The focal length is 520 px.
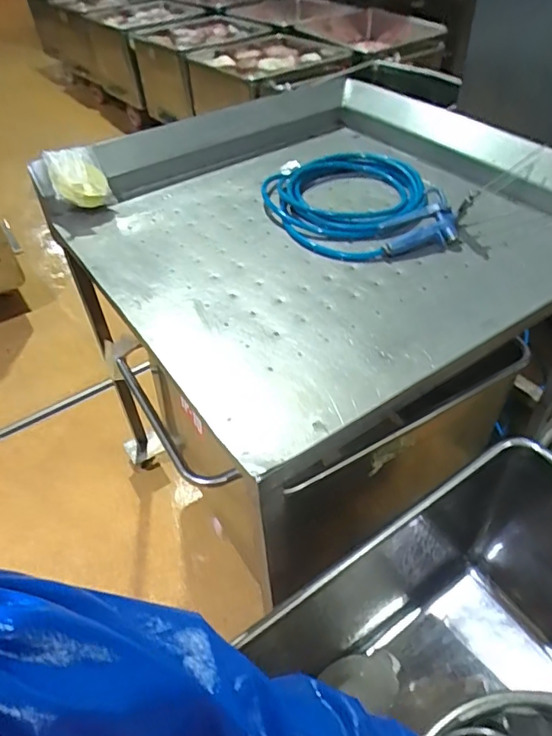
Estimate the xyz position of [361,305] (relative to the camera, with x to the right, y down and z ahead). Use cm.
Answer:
(13.9, -10.1, 84.2)

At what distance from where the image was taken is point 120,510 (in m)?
1.614

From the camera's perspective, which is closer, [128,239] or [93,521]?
[128,239]

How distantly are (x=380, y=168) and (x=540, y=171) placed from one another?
1.036 feet

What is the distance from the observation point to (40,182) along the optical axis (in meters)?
1.069

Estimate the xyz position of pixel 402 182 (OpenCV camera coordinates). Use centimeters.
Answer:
(27.0, -39.7, 110.7)

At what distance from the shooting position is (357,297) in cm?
85.7

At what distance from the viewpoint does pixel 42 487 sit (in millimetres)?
1674

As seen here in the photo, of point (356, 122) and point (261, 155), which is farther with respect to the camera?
point (356, 122)

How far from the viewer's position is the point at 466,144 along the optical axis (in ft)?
4.600

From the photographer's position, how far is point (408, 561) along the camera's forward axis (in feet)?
3.111

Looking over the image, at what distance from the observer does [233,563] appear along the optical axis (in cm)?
140.5

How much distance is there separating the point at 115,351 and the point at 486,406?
2.661ft

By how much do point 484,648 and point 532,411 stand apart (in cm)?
54.5

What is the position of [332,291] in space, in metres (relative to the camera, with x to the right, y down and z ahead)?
(0.094, -0.129, 0.874)

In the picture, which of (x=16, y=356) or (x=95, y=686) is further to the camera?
(x=16, y=356)

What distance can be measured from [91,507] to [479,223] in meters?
1.364

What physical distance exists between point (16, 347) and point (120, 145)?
55.35 inches

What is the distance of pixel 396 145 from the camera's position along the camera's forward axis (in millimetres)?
1423

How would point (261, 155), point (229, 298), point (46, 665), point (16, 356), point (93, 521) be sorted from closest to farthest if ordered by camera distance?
point (46, 665) → point (229, 298) → point (261, 155) → point (93, 521) → point (16, 356)

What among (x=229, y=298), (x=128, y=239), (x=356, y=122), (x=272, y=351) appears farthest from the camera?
(x=356, y=122)

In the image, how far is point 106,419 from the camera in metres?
1.707

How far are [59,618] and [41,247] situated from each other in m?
2.634
